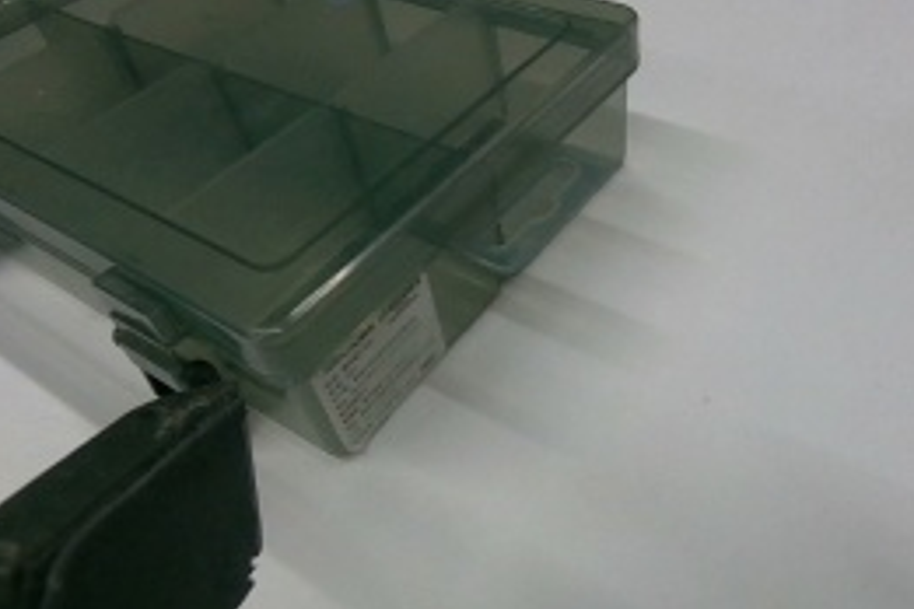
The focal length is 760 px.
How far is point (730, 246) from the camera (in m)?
0.205
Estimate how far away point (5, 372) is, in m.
0.197
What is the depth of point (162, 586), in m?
0.068
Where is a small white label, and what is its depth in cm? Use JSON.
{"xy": [390, 351], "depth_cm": 16.7}
